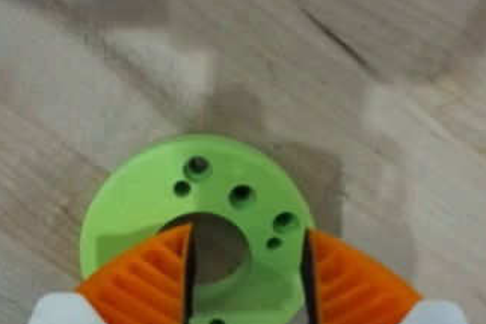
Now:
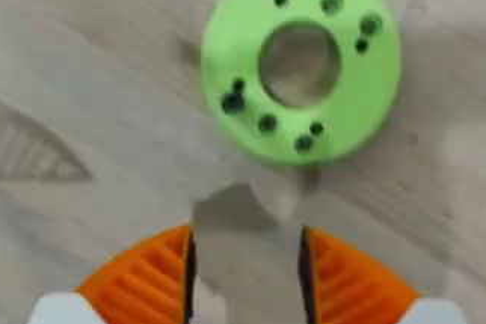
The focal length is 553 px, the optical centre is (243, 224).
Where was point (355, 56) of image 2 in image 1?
[265, 251]
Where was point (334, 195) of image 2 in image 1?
out of view
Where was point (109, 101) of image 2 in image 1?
out of view
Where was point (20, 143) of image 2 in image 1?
out of view
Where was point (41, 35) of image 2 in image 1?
out of view
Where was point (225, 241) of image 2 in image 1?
out of view
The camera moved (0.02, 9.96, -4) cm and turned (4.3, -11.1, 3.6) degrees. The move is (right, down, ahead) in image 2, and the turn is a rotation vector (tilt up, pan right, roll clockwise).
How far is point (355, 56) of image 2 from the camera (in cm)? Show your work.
Match in image 1: (265, 251)
Lens distortion: small
With the camera's turn undone = (265, 251) rotated by (-4.3, 11.1, -3.6) degrees = (378, 289)
Parallax in y = 289 - 56 = 233 px
Pixels from centre = 289 - 224 = 65 px
Depth = (focal length * move down - pixels from centre * move ahead) / parallax = (553 * 9.96 - 65 * (-4)) / 233 = (5507.88 - (-260)) / 233 = 5767.88 / 233 = 24.8 cm
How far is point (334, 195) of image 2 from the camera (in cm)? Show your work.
Match in image 1: out of view, so can't triangulate
Depth by eye ≈ 27.9 cm
